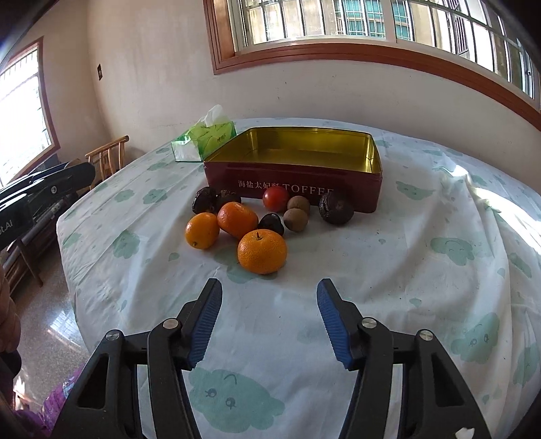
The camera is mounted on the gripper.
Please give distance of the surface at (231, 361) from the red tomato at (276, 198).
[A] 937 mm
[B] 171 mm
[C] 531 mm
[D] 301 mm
B
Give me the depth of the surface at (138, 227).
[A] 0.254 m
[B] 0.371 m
A
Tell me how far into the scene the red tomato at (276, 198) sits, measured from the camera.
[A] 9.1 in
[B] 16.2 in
A
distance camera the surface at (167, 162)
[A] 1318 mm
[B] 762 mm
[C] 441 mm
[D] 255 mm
C
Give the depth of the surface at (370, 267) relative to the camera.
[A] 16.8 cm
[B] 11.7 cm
A
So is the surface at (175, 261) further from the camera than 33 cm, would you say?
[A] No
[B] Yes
A
